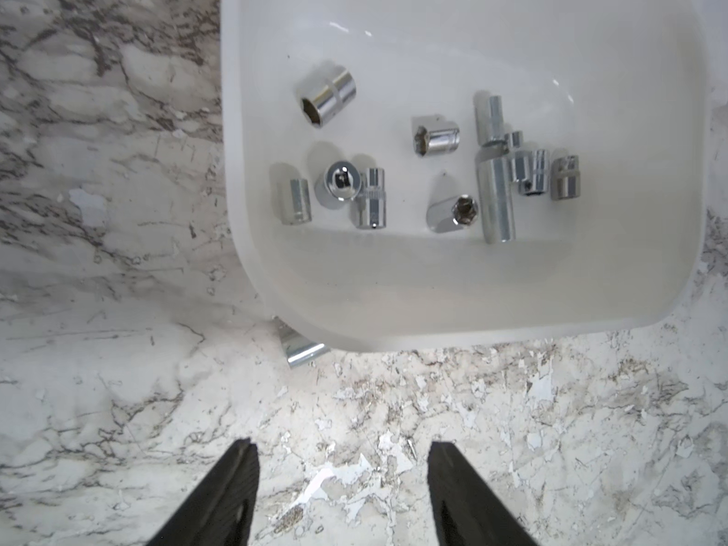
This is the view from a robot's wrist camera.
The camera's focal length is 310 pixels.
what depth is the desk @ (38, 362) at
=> 12.5 centimetres.
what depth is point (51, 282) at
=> 12.7 centimetres.
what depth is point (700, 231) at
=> 18.1 centimetres.
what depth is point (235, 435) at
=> 15.7 centimetres.
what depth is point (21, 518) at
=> 12.4 centimetres.
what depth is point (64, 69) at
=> 12.7 centimetres.
